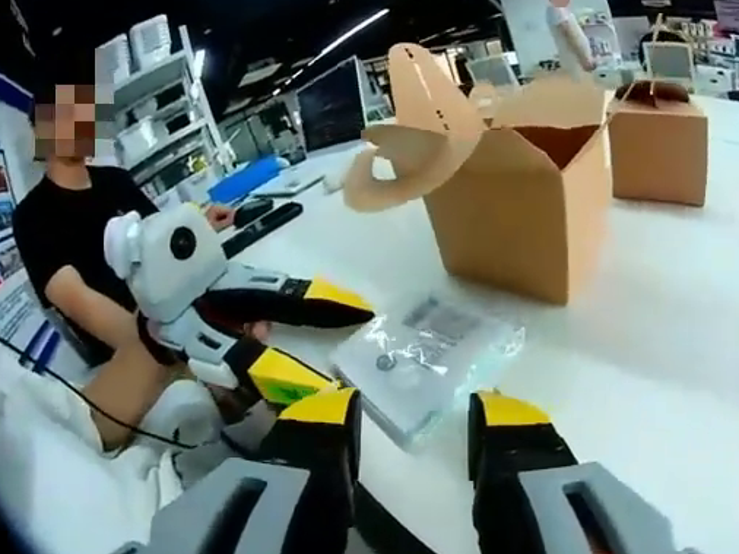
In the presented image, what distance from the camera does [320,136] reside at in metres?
0.87

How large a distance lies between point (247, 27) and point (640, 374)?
14.854 feet

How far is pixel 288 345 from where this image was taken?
223 mm

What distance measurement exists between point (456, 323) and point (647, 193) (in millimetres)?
212

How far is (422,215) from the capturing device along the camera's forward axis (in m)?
0.32

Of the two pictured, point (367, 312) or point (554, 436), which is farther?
point (367, 312)

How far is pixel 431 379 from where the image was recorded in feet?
0.46

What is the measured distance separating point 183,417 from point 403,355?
1.114ft

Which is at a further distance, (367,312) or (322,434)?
(367,312)

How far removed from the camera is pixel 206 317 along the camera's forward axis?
0.642 feet

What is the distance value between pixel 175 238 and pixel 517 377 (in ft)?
0.71

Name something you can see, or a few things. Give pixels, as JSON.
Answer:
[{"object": "clear plastic bag", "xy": [430, 350]}]

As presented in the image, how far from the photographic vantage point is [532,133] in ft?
0.62

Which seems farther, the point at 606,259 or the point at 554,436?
the point at 606,259

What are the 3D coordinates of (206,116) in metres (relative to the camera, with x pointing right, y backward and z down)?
(-1.133, -1.648, -1.020)

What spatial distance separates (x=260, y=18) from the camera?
267.9cm

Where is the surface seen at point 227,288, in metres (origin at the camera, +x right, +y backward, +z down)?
(-0.107, -0.214, 0.010)

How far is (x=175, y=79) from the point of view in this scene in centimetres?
174.6
